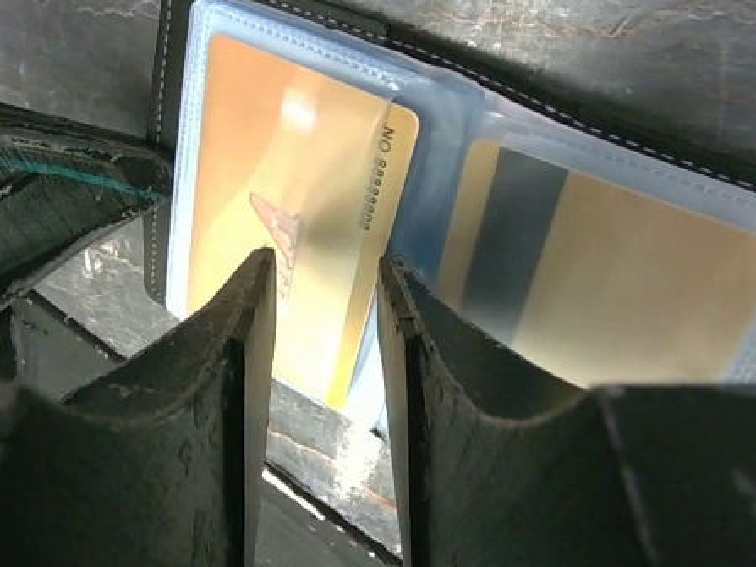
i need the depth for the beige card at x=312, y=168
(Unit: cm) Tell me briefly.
Depth: 15.1 cm.
